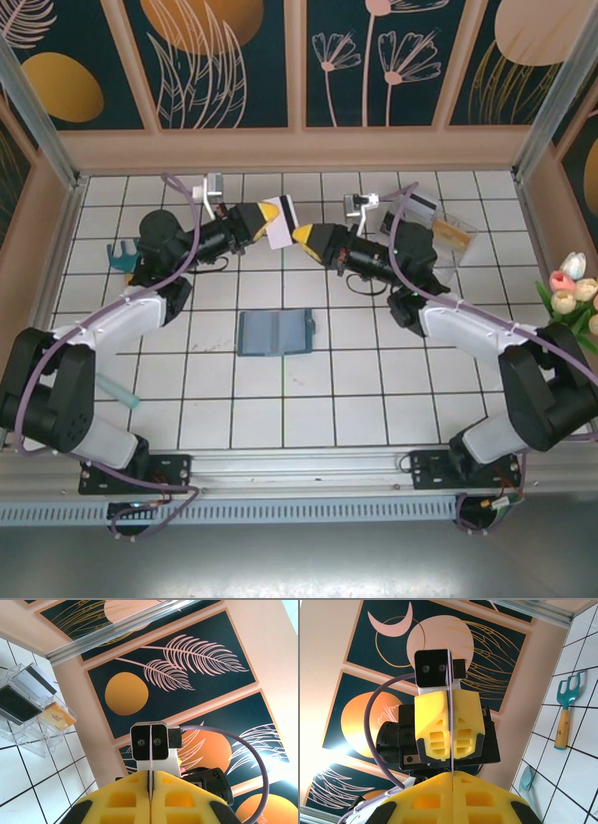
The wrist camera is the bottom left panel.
At what distance from the camera does the grey striped card at column 33, row 682 appear? In meters, please. Answer in JSON.
Answer: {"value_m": 0.398}
What lateral correction lines the TCP up with the grey striped card at column 33, row 682? In meters, please. Answer in JSON. Count right as positive.
Answer: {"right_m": -0.253}
